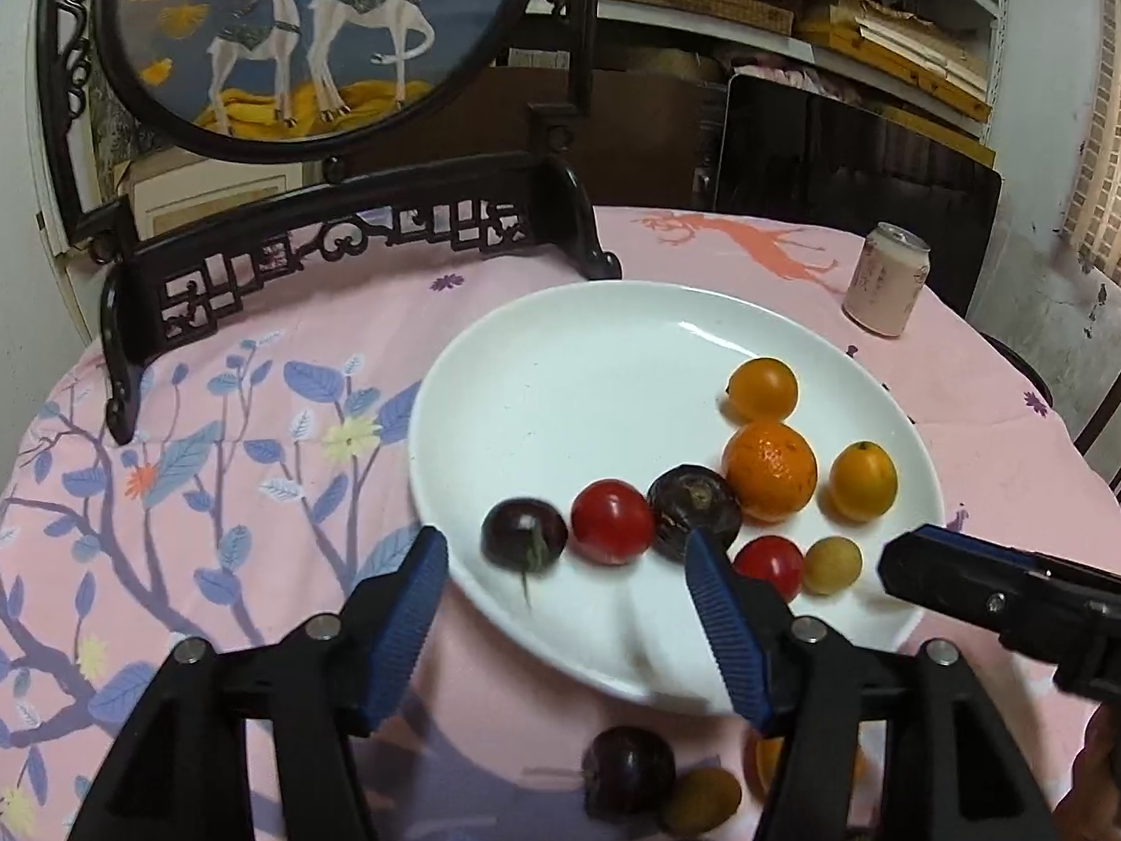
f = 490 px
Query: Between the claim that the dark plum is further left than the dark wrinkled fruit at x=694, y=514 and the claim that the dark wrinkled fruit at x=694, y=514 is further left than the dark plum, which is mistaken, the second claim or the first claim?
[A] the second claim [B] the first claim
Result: A
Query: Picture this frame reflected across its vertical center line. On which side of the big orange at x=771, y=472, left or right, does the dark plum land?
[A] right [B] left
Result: A
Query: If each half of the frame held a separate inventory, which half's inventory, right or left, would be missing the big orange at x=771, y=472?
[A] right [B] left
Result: B
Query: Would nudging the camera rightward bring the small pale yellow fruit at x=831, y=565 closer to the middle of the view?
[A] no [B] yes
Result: B
